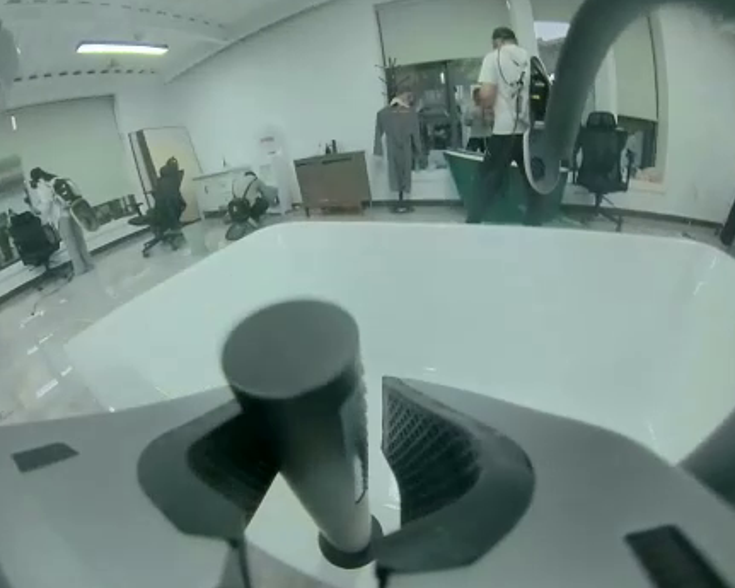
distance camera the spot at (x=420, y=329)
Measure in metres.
0.72 meters from the camera.
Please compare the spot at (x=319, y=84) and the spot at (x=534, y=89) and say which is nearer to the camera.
Going with the spot at (x=534, y=89).
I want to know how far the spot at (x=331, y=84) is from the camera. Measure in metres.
The spot at (x=331, y=84) sits about 2.44 meters away.
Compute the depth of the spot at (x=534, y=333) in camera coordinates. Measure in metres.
About 0.64 meters.
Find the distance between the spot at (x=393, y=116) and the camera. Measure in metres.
2.23 meters from the camera.
